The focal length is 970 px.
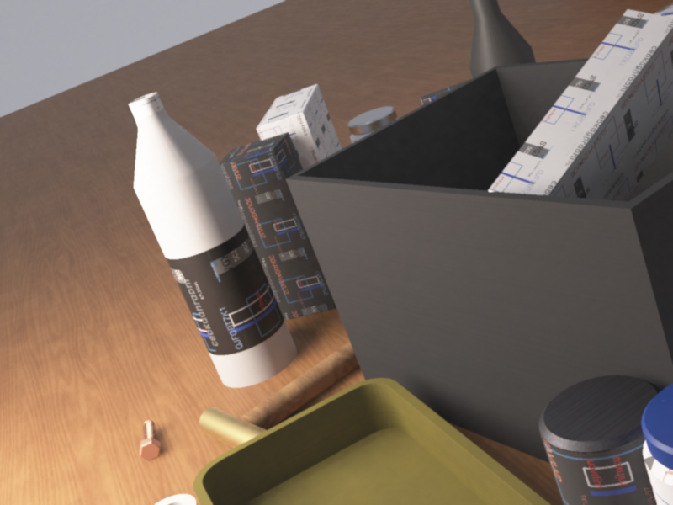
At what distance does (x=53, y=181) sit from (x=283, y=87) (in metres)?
0.676

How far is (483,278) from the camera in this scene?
66.5 centimetres

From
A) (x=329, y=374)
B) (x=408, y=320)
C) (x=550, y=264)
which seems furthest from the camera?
(x=329, y=374)

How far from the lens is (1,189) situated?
279.4 centimetres

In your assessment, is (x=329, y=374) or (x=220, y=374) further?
(x=220, y=374)

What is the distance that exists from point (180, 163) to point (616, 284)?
1.653ft

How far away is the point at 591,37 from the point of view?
1909 millimetres

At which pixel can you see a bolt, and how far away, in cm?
(150, 442), 93.2 cm

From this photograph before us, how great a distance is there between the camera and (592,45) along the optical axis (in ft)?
6.045

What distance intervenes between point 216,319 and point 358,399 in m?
0.225

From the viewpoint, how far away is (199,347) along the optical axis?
1.158 meters

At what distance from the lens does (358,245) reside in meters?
0.788

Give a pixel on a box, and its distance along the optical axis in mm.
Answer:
(277, 224), 1089 mm

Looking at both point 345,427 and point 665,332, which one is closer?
point 665,332

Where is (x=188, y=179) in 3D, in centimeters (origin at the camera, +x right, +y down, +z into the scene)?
(-14.3, -7.1, 93.8)

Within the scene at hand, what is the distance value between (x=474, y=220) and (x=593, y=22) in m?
1.532

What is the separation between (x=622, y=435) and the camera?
527 mm

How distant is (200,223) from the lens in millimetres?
951

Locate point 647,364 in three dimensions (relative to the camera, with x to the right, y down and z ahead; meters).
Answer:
(0.183, 0.066, 0.569)

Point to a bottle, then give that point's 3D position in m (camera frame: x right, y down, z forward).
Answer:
(209, 249), at (-0.127, -0.003, 0.959)
